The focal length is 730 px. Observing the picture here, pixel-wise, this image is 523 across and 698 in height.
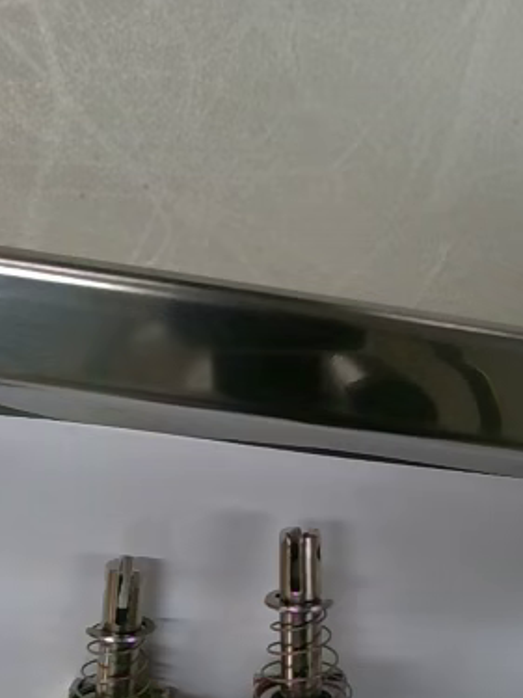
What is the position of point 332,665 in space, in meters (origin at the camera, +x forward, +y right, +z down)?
(0.109, 0.011, 0.049)

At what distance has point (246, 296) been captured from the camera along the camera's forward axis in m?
0.072

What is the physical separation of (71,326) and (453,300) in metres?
0.055

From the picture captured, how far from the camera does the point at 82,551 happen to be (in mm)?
107

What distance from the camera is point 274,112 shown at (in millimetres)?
99

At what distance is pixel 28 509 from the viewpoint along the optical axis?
10.6cm

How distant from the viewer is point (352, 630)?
0.110m

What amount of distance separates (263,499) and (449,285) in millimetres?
41

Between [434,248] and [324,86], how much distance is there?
0.026 m

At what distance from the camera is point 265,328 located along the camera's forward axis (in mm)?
72

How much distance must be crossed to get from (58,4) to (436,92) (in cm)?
4.9

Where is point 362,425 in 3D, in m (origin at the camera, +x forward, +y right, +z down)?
(0.074, 0.010, 0.008)

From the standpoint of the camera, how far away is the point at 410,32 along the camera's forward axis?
97 mm

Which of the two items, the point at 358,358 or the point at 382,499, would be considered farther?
the point at 382,499

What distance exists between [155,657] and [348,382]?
6.3 cm

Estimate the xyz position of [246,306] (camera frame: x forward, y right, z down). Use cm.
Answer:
(7.2, -0.1, -0.4)

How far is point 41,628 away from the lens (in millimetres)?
109

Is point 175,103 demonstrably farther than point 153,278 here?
Yes

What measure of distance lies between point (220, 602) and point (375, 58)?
80 mm

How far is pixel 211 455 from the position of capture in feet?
0.345
